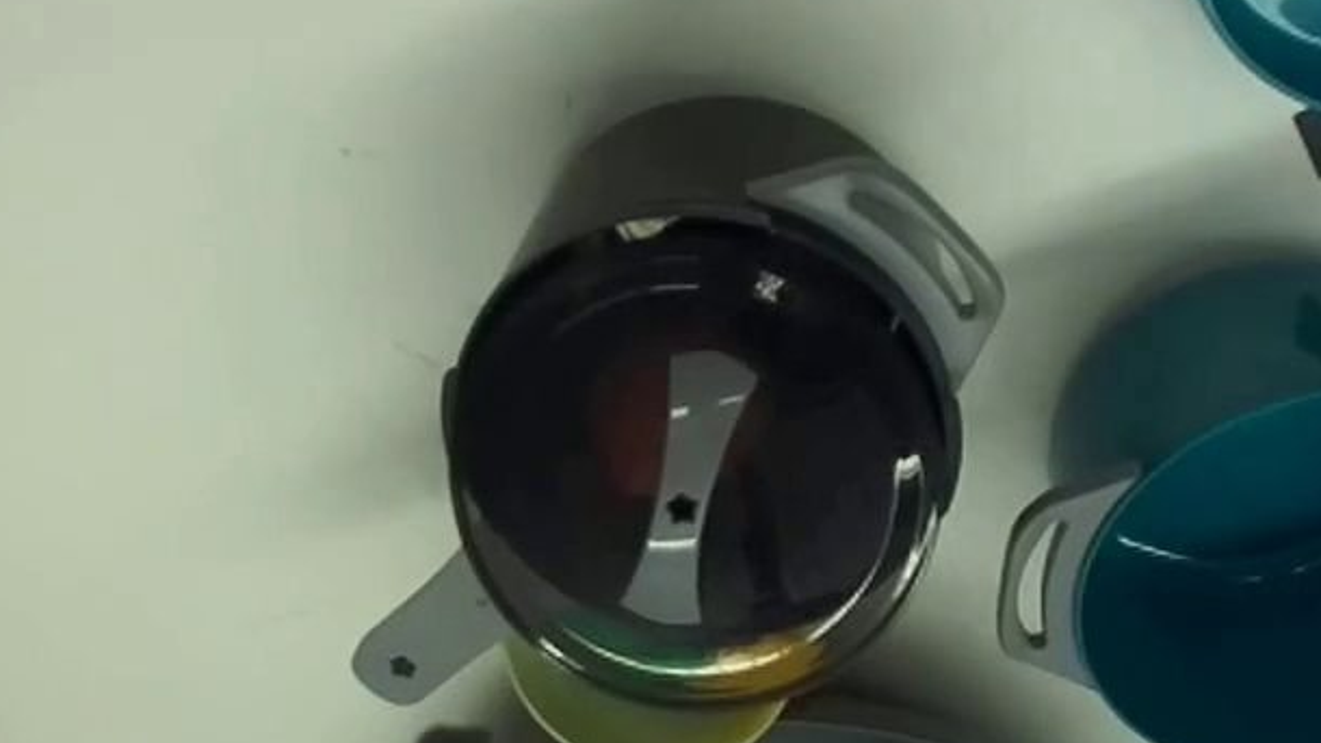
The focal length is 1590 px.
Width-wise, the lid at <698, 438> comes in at 11.2cm.
